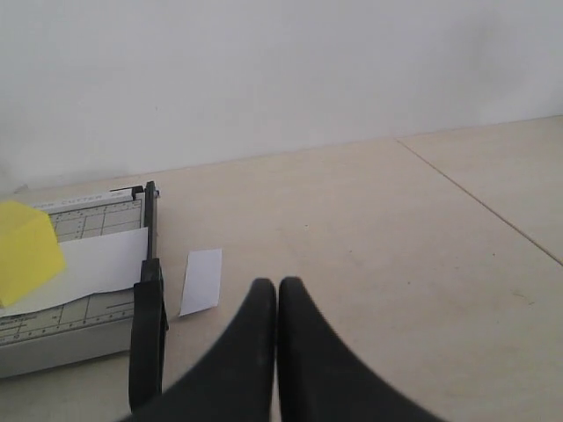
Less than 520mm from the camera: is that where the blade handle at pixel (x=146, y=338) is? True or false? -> True
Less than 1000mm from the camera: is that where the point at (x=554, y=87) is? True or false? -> True
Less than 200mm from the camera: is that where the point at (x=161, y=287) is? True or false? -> False
